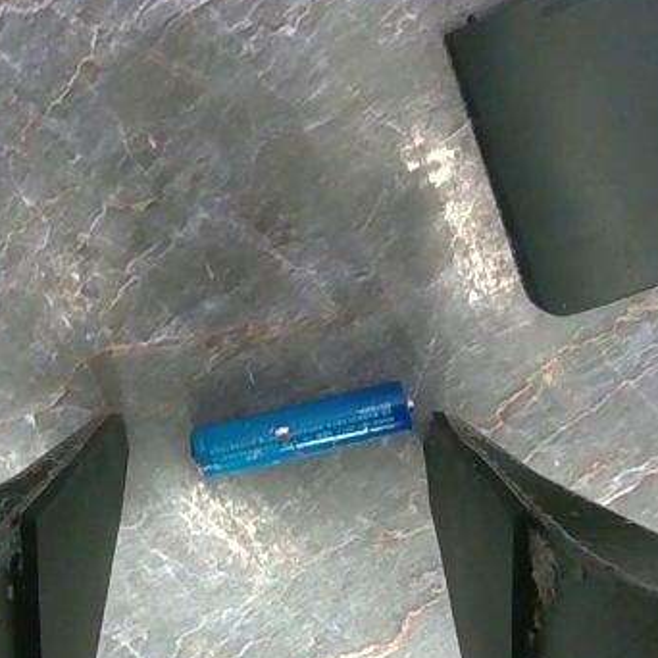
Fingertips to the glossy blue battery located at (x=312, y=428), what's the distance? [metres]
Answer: 0.01 metres.
